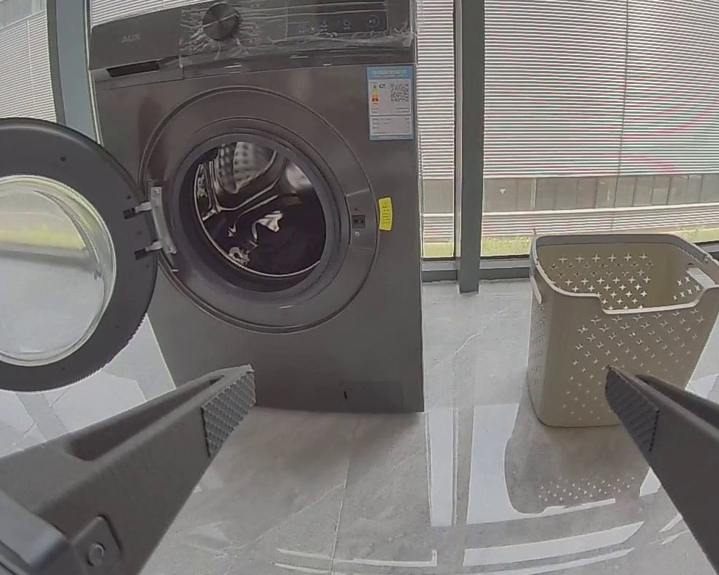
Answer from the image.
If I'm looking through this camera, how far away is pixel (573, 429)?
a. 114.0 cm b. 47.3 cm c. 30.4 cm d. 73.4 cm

d. 73.4 cm

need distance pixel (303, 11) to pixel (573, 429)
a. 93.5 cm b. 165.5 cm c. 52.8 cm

a. 93.5 cm

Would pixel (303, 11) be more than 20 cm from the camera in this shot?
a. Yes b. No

a. Yes

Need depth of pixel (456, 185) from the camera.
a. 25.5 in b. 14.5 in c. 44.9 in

c. 44.9 in

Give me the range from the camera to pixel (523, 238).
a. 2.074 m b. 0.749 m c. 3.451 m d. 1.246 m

d. 1.246 m

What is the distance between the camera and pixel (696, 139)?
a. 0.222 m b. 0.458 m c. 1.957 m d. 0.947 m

d. 0.947 m

